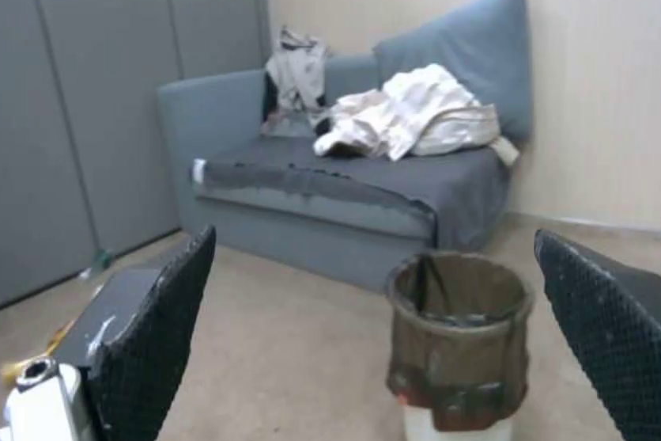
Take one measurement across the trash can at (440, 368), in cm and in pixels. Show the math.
Physical size ≈ 22.1 cm
Edge pixels: (389, 368), (526, 368)
Apparent size = 526 - 389 = 137 px
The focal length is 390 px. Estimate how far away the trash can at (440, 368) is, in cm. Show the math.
Distance = focal length * physical size / apparent size = 390 * 22.1 / 137 = 62.9 cm
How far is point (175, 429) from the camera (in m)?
0.873
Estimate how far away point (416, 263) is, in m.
0.780
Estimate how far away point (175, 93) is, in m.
1.788
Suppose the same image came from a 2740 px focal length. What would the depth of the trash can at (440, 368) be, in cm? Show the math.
Distance = focal length * physical size / apparent size = 2740 * 22.1 / 137 = 442.0 cm
